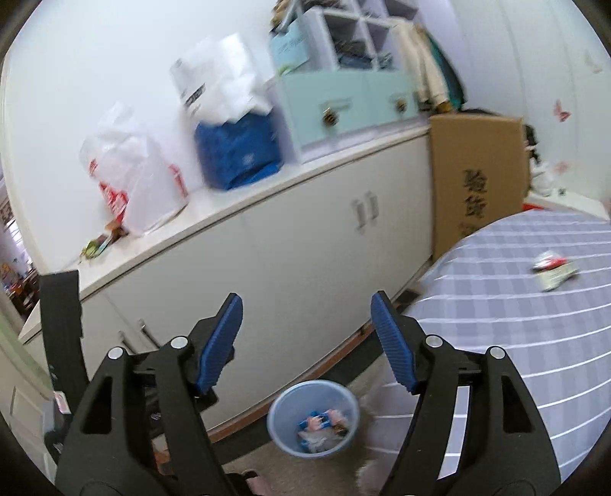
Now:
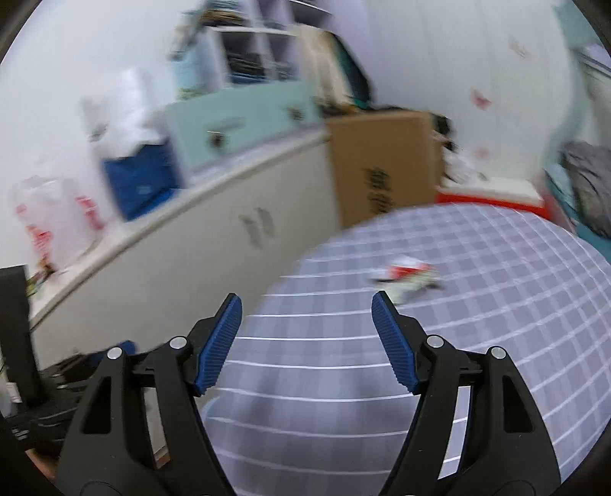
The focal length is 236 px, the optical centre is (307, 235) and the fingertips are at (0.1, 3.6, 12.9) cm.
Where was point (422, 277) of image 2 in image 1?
[564, 270]
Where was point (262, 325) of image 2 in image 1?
[445, 307]
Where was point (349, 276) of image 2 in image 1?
[509, 263]
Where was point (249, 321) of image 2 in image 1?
[428, 303]
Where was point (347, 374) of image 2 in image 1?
[531, 351]
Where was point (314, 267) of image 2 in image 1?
[475, 254]
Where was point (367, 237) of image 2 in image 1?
[510, 230]
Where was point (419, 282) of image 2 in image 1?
[565, 272]
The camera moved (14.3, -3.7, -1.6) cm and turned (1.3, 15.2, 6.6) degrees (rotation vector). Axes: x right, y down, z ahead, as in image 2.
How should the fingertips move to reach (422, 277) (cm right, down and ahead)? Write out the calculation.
Same point in image 1: (564, 270)
Lens distortion: too large to triangulate
Estimated depth ≈ 24.9 cm
Right of the camera ≈ 13.4 cm
Down from the camera ≈ 5.0 cm
From the fingertips = (right, down, depth) - fingertips = (13.4, 5.0, 24.9) - (0.1, 3.6, 12.9) = (13.3, 1.4, 12.0) cm
If I closed now, would that point be between the fingertips? no
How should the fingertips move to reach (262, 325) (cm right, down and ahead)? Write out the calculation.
Same point in image 1: (445, 307)
Lens distortion: too large to triangulate
Estimated depth ≈ 25.4 cm
Right of the camera ≈ -5.1 cm
Down from the camera ≈ 10.4 cm
From the fingertips = (right, down, depth) - fingertips = (-5.1, 10.4, 25.4) - (0.1, 3.6, 12.9) = (-5.2, 6.8, 12.5) cm
If I closed now, would that point be between the fingertips? no
